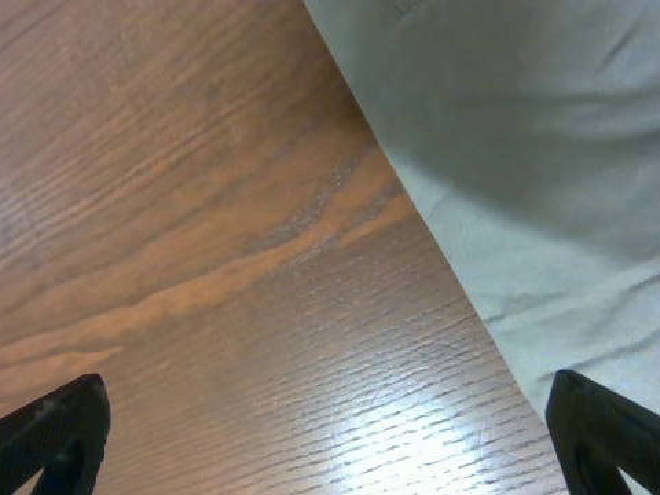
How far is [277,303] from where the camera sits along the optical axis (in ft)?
0.721

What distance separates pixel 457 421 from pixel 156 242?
0.572 feet

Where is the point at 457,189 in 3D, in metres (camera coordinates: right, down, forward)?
(0.052, -0.024, 0.183)

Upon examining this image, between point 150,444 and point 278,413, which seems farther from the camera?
point 150,444

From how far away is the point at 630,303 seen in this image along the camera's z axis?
16.4 centimetres

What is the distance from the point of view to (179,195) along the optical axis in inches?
9.18

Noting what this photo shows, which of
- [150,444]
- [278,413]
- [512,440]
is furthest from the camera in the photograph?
[150,444]

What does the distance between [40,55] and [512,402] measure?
0.310m

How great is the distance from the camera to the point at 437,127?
18.6 centimetres

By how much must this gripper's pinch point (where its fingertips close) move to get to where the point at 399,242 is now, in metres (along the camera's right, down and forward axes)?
(0.032, -0.037, 0.106)

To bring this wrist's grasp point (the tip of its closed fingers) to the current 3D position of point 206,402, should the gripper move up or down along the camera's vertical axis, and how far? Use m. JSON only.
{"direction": "down", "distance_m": 0.047}

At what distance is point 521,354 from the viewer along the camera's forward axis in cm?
18.1

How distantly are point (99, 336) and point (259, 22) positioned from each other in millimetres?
191

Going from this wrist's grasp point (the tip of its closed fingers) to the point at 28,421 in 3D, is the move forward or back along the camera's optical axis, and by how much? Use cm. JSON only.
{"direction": "back", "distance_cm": 2.0}

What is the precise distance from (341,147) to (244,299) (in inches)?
3.50

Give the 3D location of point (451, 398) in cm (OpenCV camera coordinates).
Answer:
(5.4, 6.6, 19.7)

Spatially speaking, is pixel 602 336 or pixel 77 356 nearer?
pixel 602 336

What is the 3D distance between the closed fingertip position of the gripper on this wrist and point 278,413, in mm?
139

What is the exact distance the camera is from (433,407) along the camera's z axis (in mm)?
200

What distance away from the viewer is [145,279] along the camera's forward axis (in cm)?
24.2

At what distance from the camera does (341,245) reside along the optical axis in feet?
0.685

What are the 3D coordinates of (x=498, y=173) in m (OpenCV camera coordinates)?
(0.066, -0.029, 0.176)

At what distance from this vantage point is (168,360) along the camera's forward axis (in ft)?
0.789

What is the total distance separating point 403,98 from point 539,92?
0.053 metres

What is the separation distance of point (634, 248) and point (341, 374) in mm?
131

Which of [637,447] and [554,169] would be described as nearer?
[637,447]

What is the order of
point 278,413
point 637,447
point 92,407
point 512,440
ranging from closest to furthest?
point 637,447
point 92,407
point 512,440
point 278,413
